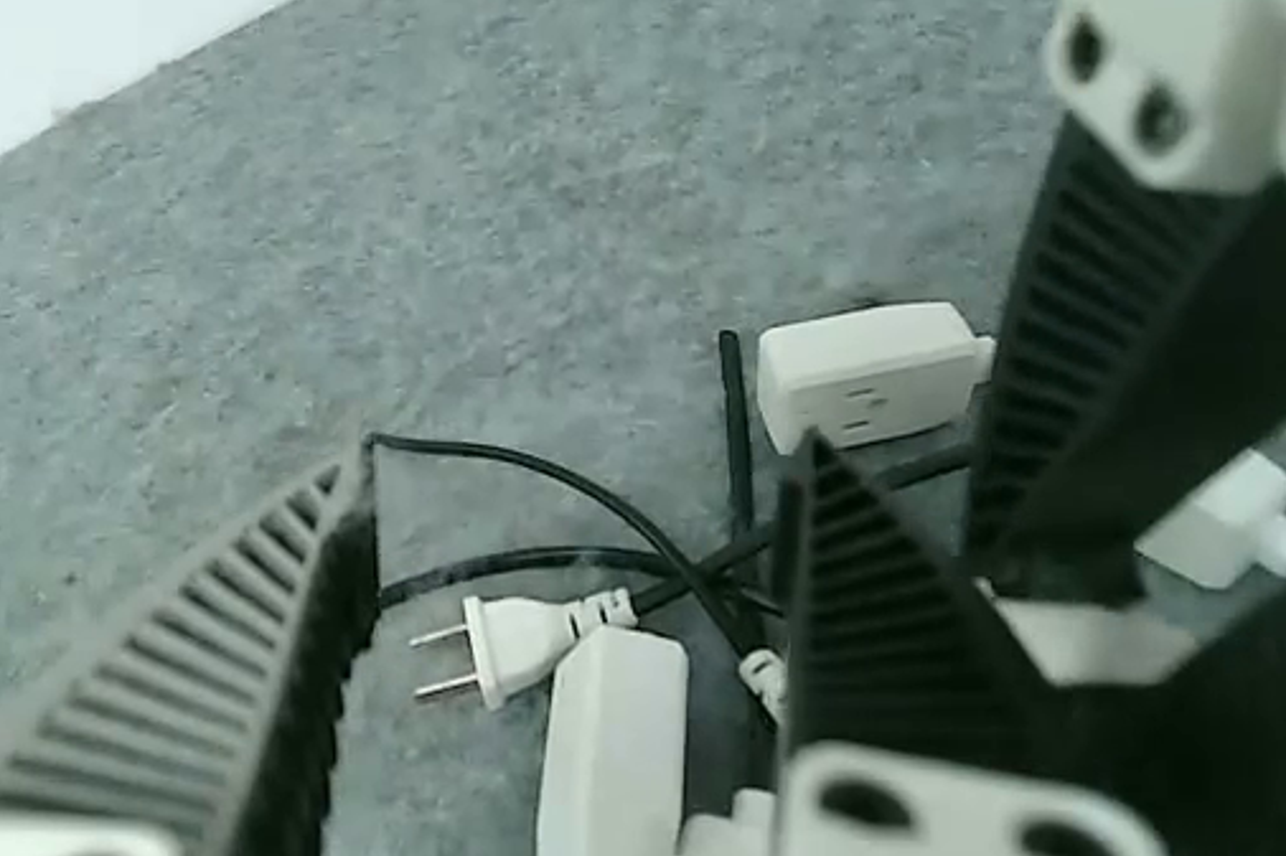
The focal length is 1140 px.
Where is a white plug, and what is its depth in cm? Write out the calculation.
Position in the image: (890, 372)
Opposite edges: (863, 310), (887, 437)
Apparent span = √((887 - 863)² + (437 - 310)²) = 129 px
True span ≈ 2.9 cm
Depth = focal length · true span / apparent span = 1140 · 2.9 / 129 = 25.6 cm
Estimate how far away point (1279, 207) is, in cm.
8.4
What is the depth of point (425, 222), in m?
0.324
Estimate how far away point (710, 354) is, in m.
0.276
